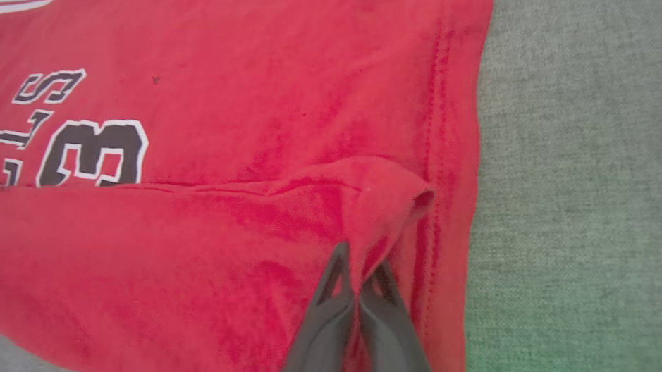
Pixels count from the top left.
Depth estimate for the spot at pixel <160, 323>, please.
Estimated at 13.7 cm.
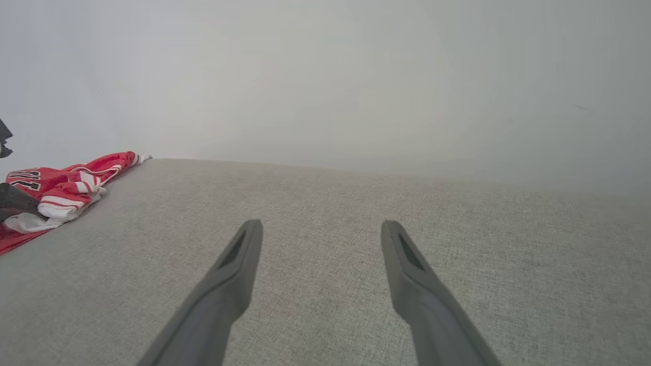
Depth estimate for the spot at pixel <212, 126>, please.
Estimated at 62.9 cm.
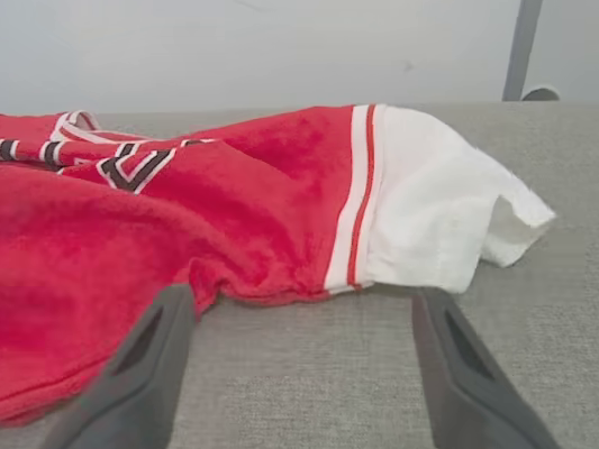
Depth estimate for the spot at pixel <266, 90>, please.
Estimated at 58.2 cm.
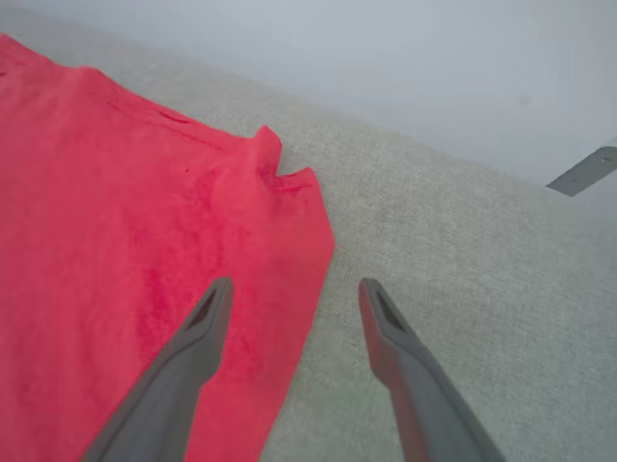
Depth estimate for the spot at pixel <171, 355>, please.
Estimated at 7.2 cm.
